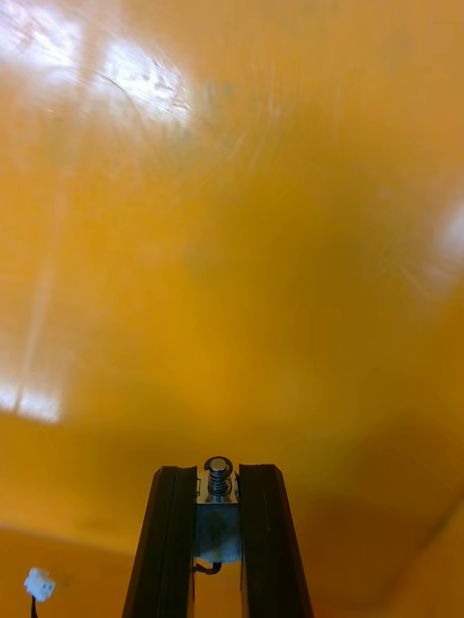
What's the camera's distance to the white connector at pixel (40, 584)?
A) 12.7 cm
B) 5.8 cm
A) 12.7 cm
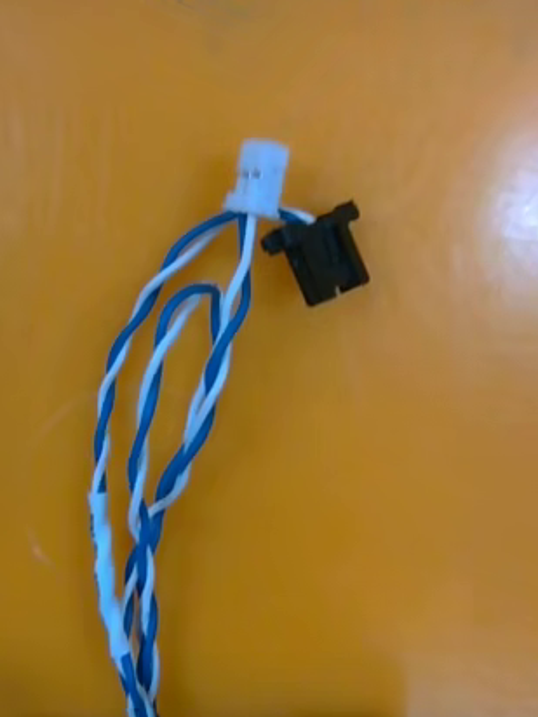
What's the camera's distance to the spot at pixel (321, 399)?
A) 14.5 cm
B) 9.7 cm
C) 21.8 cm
B) 9.7 cm
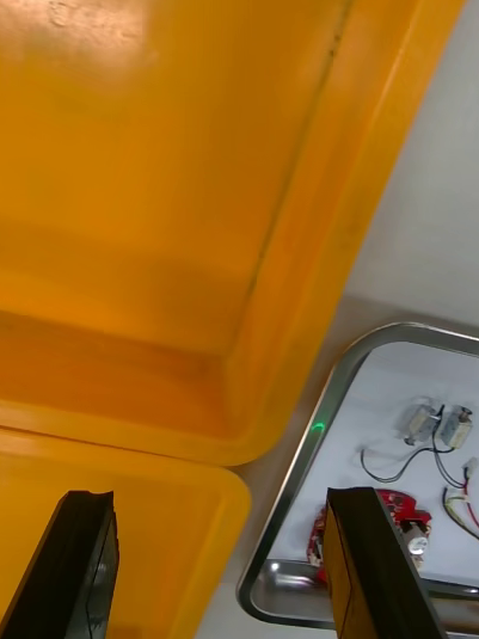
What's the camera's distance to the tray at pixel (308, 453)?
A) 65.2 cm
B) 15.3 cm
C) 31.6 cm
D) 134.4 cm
C) 31.6 cm
